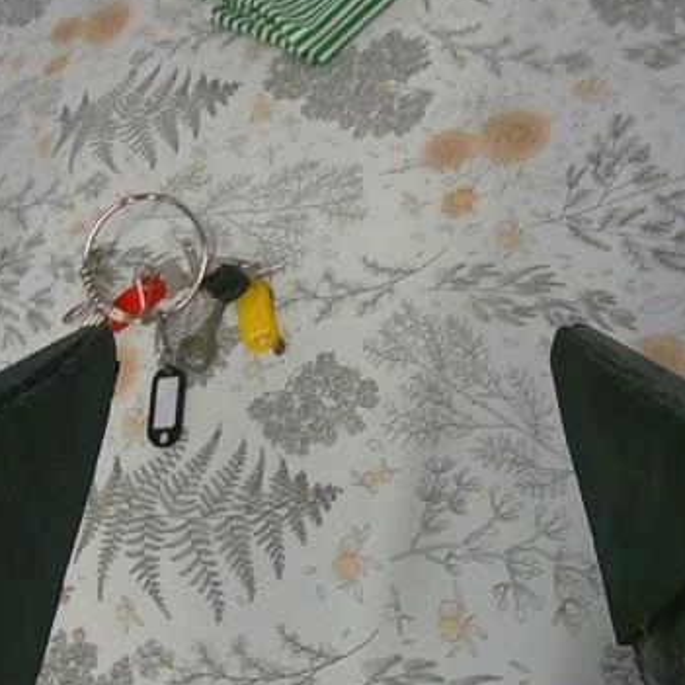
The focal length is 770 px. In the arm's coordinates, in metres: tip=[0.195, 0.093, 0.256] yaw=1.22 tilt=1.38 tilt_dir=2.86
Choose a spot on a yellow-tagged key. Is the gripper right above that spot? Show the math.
Yellow-tagged key: pixel (256, 305)
Where the gripper would land: (515, 524)
Error right in the picture ≈ -0.137 m
Error up in the picture ≈ 0.128 m
Picture right, in the arm's axes = (cos(yaw), sin(yaw)) = (cos(1.22), sin(1.22)) = (0.344, 0.939)
Picture up, in the arm's axes = (-sin(yaw), cos(yaw)) = (-0.939, 0.344)
Move = error right × picture right + error up × picture up = -0.137 × (0.344, 0.939) + 0.128 × (-0.939, 0.344) = (-0.167, -0.085) m
Target = tip + move = (0.195, 0.093) + (-0.167, -0.085) = (0.028, 0.008) m
Length of the move = √((-0.167)² + (-0.085)²) = 0.187 m
Lined up (within 0.02 m)? 0.187 ≥ 0.02, so no
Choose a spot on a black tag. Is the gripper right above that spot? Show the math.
Black tag: pixel (164, 430)
Where the gripper would land: (515, 524)
Error right in the picture ≈ -0.193 m
Error up in the picture ≈ 0.059 m
Picture right, in the arm's axes = (cos(yaw), sin(yaw)) = (cos(1.22), sin(1.22)) = (0.344, 0.939)
Picture up, in the arm's axes = (-sin(yaw), cos(yaw)) = (-0.939, 0.344)
Move = error right × picture right + error up × picture up = -0.193 × (0.344, 0.939) + 0.059 × (-0.939, 0.344) = (-0.122, -0.161) m
Target = tip + move = (0.195, 0.093) + (-0.122, -0.161) = (0.073, -0.068) m
Length of the move = √((-0.122)² + (-0.161)²) = 0.202 m
Lined up (within 0.02 m)? 0.202 ≥ 0.02, so no
